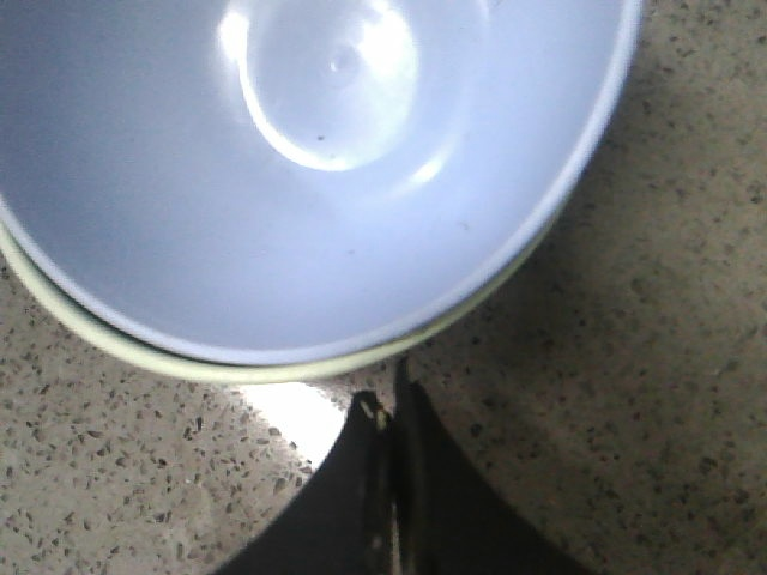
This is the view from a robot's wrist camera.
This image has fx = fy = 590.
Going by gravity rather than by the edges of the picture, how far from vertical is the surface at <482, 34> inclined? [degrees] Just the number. 39
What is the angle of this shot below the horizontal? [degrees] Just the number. 76
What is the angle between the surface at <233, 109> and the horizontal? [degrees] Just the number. 31
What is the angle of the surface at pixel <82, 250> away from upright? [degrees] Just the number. 40
